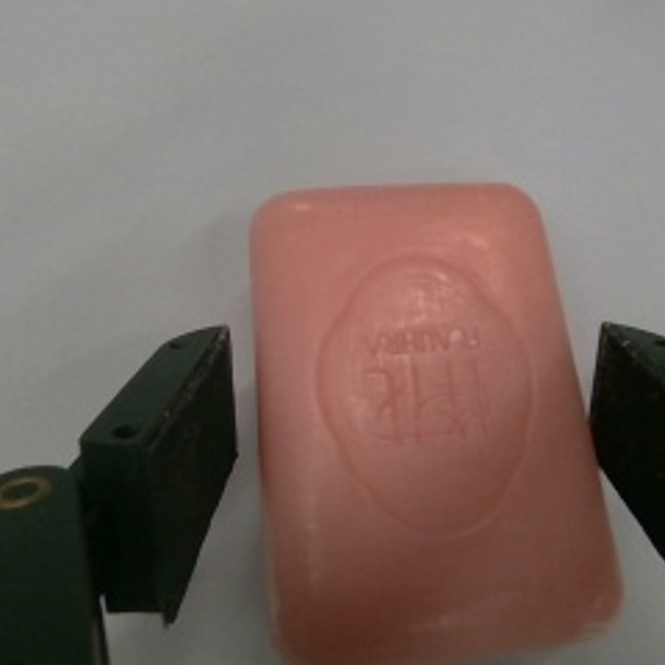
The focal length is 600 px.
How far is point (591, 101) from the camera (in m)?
0.146
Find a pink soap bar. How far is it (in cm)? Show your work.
Position in the image: (444, 561)
Edge pixels: (261, 434), (582, 410)
Apparent size = √((582 - 261)² + (434 - 410)²) = 322 px
Physical size ≈ 4.7 cm
Depth = focal length × physical size / apparent size = 600 × 4.7 / 322 = 8.8 cm
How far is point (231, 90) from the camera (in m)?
0.142
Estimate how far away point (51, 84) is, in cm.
14.0
